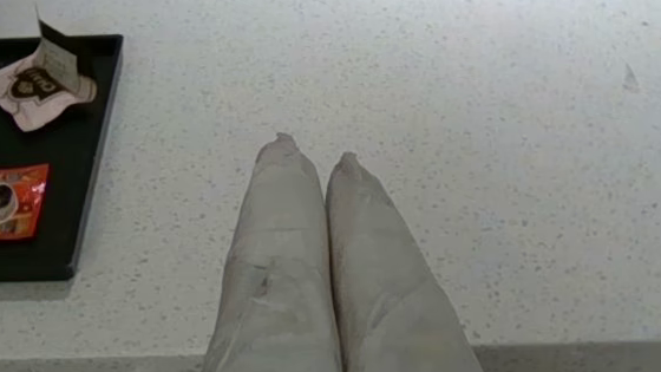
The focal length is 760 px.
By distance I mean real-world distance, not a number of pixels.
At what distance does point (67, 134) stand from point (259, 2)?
204 mm

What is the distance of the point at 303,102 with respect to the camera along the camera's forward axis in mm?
505

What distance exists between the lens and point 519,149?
0.478 metres

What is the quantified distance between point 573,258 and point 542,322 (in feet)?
0.166

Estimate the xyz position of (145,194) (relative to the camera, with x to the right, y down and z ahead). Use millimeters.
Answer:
(-107, 5, 429)

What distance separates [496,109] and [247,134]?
0.162m

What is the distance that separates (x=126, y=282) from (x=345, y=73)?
0.229m

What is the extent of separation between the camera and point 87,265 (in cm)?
38.6

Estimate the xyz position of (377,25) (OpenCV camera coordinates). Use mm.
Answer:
(33, -119, 584)

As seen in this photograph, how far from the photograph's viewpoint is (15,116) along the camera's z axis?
18.84 inches

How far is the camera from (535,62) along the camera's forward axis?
0.555 metres

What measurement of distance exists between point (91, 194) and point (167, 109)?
91 millimetres

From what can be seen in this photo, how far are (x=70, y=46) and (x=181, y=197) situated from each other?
6.11 inches

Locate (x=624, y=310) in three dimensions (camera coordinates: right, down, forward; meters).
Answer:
(0.144, 0.062, 0.386)

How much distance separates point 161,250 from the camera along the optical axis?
396 millimetres

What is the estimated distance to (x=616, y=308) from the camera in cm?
38.5

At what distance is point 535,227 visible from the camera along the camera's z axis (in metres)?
0.425

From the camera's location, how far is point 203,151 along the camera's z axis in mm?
461
